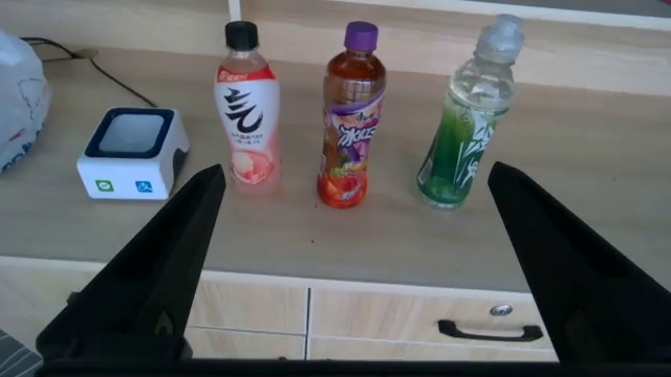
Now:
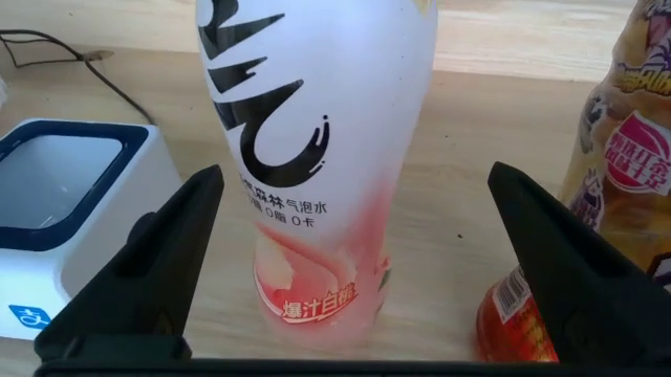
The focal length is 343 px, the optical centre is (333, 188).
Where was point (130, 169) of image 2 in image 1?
[170, 128]
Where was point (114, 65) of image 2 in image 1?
[103, 62]
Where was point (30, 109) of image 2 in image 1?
[62, 98]
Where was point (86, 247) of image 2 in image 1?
[163, 158]
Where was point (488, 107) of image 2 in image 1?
hidden
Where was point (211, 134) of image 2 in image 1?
[190, 110]
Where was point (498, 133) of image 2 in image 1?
hidden
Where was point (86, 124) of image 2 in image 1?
[141, 109]
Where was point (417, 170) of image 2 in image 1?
[305, 124]
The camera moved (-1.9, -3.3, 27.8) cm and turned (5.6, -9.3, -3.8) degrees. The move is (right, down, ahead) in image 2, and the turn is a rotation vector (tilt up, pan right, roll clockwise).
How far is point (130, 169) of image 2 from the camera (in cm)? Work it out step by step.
In image 1: (170, 128)
Lens distortion: small
With the camera's turn undone = (170, 128) rotated by (-5.6, 9.3, 3.8) degrees = (238, 157)
Disparity in x = 238 - 130 = 108 px
Pixels from centre = 238 - 333 = -95 px
Depth = (focal length * move right - pixels from centre * move ahead) / disparity = (343 * (-1.9) - (-95) * 27.8) / 108 = (-651.7 - (-2641)) / 108 = 1989.3 / 108 = 18.4 cm
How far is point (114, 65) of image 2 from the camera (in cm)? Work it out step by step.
In image 1: (103, 62)
Lens distortion: small
With the camera's turn undone = (103, 62) rotated by (-5.6, 9.3, 3.8) degrees = (188, 96)
Disparity in x = 188 - 114 = 74 px
Pixels from centre = 188 - 333 = -145 px
Depth = (focal length * move right - pixels from centre * move ahead) / disparity = (343 * (-1.9) - (-145) * 27.8) / 74 = (-651.7 - (-4031)) / 74 = 3379.3 / 74 = 45.7 cm
